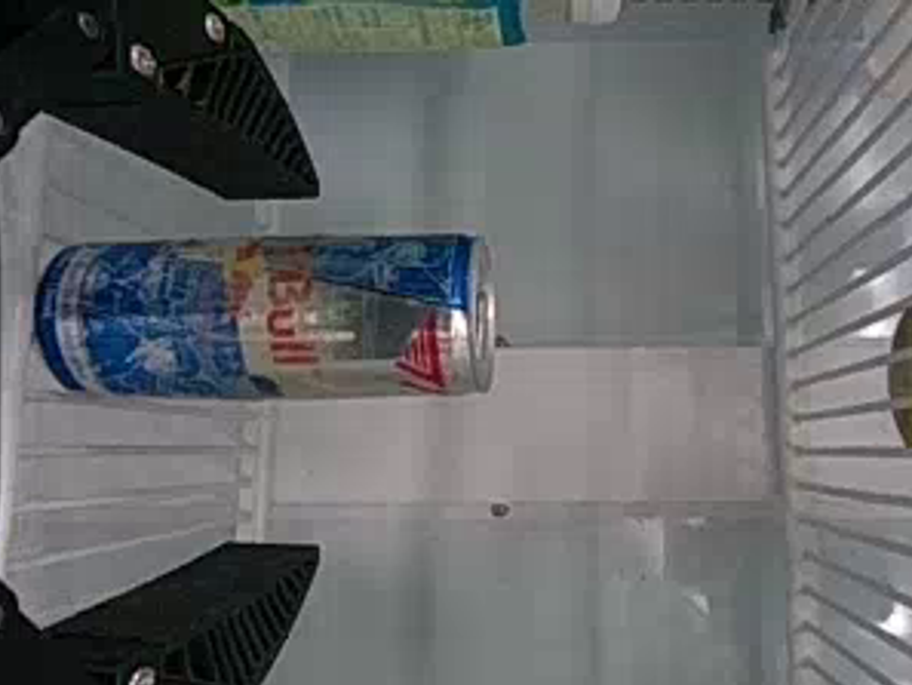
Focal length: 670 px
Operator: What depth would a depth sensor at the camera report for the can seen at (x=317, y=314)? Use millimeters. Leave out the unit.
Robot: 193
Operator: Check whether the width of the can seen at (x=317, y=314) is under 100 millimetres. (Y/N)
Robot: Y
Operator: The can seen at (x=317, y=314) — how long is it? Use millimeters. Leave out the unit.
Robot: 134
